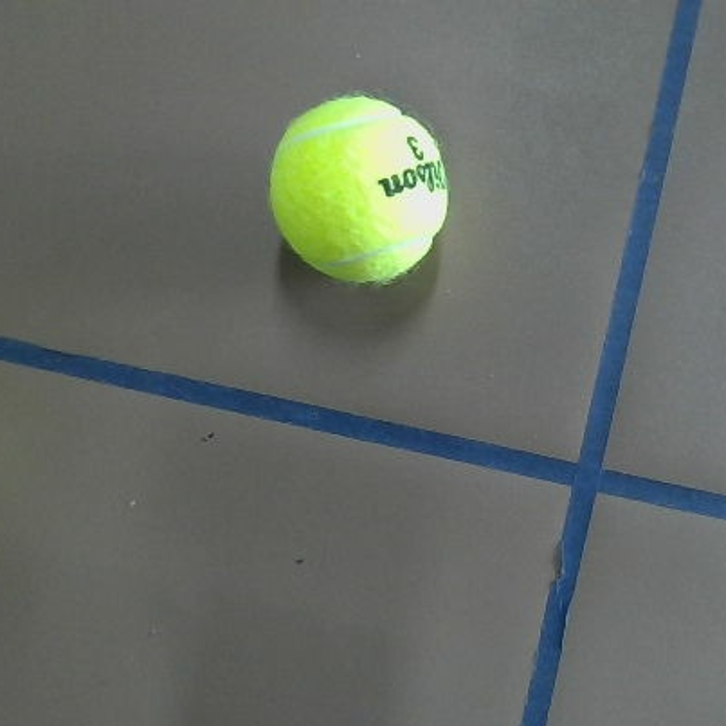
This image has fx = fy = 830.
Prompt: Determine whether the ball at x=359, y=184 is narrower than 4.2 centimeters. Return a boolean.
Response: false

